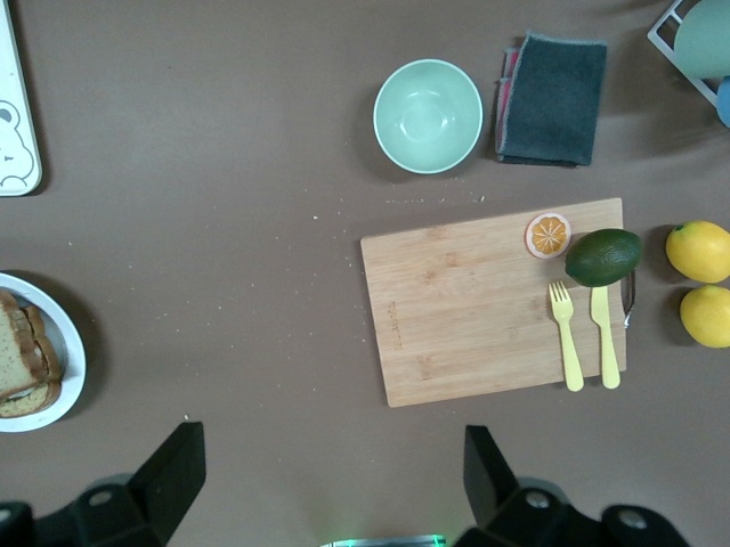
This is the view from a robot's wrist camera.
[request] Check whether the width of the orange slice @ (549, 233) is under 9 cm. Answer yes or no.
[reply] Yes.
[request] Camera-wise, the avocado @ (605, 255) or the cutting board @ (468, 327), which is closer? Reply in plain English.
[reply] Comparing the avocado @ (605, 255) with the cutting board @ (468, 327), the nearer to the camera is the avocado.
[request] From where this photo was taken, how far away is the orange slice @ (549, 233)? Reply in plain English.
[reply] Seen from the camera, the orange slice @ (549, 233) lies at a depth of 54.5 cm.
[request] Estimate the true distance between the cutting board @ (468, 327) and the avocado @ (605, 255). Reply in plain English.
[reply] The straight-line distance between the cutting board @ (468, 327) and the avocado @ (605, 255) is 18.4 cm.
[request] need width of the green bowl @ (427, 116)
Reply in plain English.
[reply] The green bowl @ (427, 116) is approximately 11.9 cm in width.
